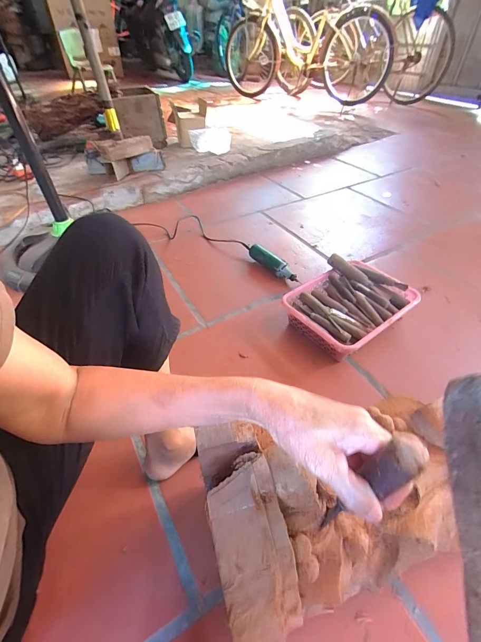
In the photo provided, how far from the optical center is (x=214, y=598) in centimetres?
45.1

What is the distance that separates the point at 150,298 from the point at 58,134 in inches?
90.34

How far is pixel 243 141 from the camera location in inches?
79.22

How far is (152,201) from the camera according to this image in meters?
1.427

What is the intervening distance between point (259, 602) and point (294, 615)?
0.139 ft

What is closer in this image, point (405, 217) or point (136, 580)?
point (136, 580)

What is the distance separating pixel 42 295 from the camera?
0.343m

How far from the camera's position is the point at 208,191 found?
1.494 meters

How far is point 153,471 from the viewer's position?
551 millimetres

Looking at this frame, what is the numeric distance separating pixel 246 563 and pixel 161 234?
45.63 inches

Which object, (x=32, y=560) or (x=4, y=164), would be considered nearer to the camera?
(x=32, y=560)

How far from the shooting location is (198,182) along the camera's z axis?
150.2 centimetres

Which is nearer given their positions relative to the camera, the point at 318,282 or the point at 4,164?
the point at 318,282

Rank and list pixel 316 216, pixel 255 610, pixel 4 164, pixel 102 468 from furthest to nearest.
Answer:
pixel 4 164 → pixel 316 216 → pixel 102 468 → pixel 255 610

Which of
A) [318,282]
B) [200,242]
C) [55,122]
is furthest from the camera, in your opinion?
[55,122]

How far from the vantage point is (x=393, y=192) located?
4.805ft

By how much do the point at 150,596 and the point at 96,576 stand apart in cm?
8.9

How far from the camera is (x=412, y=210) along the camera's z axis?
1331mm

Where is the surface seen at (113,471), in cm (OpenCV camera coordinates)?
(-24.0, 28.5, 58.0)

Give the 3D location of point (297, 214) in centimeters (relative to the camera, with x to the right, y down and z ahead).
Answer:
(24.2, -45.4, 130.9)

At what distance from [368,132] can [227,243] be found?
169.7 centimetres

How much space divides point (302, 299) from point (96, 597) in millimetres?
721

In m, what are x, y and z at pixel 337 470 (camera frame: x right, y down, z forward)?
(0.072, 0.111, 0.226)
